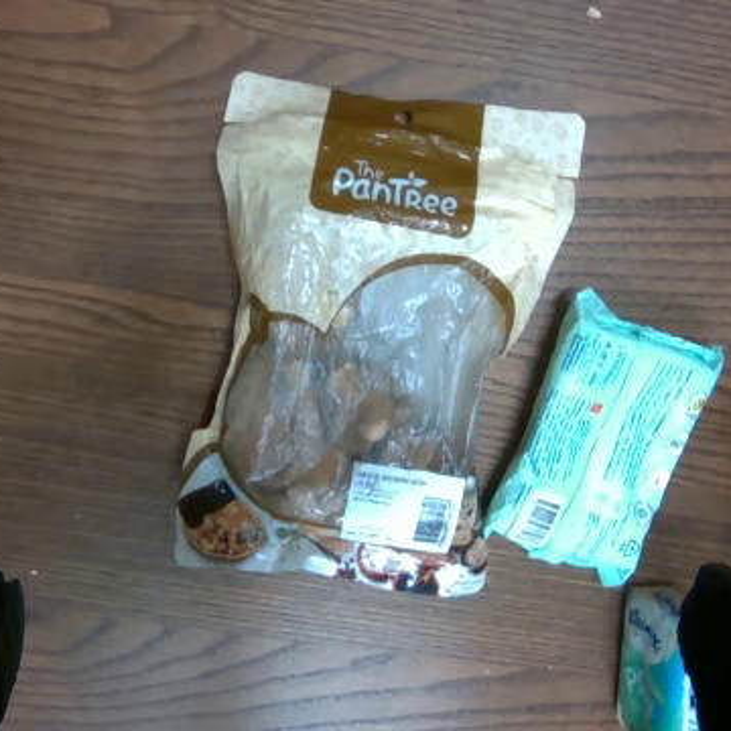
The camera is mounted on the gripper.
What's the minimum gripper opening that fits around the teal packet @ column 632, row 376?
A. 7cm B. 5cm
A.
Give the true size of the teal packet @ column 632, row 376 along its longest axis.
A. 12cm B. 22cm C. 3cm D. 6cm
A.
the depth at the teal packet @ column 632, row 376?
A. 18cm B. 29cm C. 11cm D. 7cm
B.
